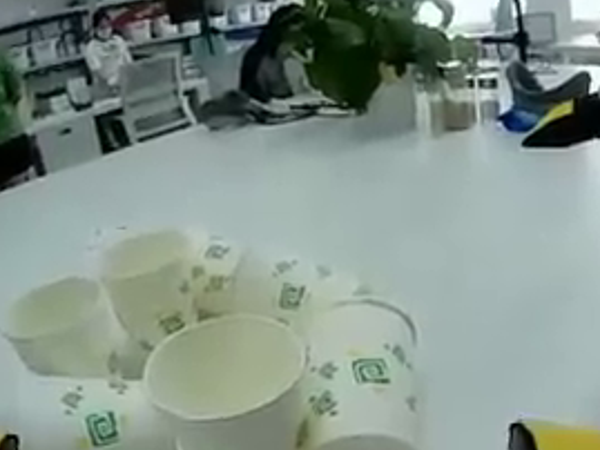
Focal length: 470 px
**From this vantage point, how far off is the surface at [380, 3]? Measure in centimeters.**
I'd estimate 84 cm.

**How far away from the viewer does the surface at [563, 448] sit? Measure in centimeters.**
I'd estimate 9 cm.

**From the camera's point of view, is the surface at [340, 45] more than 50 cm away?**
Yes.

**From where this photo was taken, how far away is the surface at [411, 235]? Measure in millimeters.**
Around 484 mm.

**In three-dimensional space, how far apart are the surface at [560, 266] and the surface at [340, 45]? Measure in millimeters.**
Around 587 mm.

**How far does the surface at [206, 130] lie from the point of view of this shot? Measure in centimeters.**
The surface at [206, 130] sits about 125 cm away.

